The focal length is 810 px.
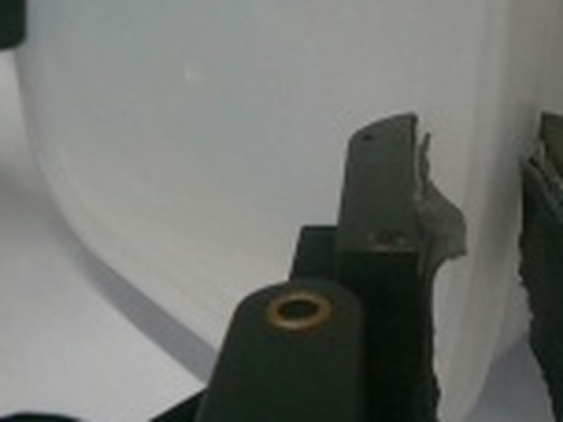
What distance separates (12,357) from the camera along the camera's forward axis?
226 millimetres

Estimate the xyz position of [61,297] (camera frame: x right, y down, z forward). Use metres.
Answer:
(-0.057, 0.023, 0.230)

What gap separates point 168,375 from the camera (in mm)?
204

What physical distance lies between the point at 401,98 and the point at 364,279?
0.04m

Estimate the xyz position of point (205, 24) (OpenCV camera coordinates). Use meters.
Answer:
(-0.014, -0.035, 0.151)

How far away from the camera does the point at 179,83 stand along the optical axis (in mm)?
167

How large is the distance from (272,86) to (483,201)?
0.06 meters

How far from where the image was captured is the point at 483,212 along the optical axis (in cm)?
9.7

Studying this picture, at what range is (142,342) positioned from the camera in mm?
212

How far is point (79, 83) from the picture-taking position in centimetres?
18.3

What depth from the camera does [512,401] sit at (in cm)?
16.6

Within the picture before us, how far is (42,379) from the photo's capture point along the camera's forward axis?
21.8cm

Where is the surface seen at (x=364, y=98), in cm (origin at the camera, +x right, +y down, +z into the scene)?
(1.2, -1.7, 11.6)

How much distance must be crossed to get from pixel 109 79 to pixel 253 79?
4.6 centimetres

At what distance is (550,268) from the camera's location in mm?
83
